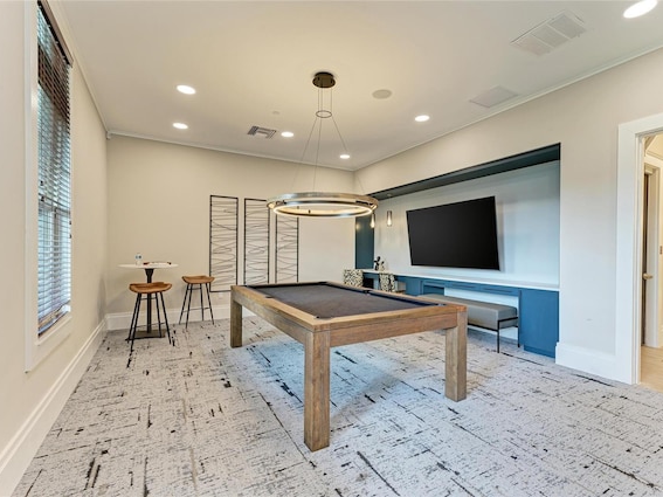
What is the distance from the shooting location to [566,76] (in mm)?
3191

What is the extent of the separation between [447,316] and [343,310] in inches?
31.8

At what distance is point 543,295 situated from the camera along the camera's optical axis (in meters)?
3.61

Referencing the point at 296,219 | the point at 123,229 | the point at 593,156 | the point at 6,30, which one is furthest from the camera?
the point at 296,219

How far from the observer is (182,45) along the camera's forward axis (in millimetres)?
2799

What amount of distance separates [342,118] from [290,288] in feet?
7.32

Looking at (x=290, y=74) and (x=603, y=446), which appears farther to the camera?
(x=290, y=74)

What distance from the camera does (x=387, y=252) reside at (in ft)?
21.7

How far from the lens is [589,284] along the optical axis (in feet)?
10.3

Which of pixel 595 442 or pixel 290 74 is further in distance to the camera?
pixel 290 74

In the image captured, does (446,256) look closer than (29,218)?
No

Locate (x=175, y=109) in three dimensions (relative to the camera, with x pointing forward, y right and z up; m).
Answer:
(4.09, -1.86, 1.67)

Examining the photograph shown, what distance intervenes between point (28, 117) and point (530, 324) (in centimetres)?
459

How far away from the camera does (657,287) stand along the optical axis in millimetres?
3963

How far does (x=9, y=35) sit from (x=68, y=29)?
123cm

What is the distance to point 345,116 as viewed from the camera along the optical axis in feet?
13.7

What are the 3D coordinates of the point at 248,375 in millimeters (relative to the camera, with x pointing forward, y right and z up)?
(3090, -753, -1164)

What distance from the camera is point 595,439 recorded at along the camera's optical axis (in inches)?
79.7

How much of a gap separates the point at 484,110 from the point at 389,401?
11.2 ft

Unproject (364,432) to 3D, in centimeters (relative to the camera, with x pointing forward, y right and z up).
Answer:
(214, 21, -117)

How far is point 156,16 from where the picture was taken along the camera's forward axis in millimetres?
2488

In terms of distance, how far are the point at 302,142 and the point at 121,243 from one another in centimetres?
305

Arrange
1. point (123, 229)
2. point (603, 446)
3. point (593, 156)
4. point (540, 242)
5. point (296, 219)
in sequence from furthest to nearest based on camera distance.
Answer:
1. point (296, 219)
2. point (123, 229)
3. point (540, 242)
4. point (593, 156)
5. point (603, 446)
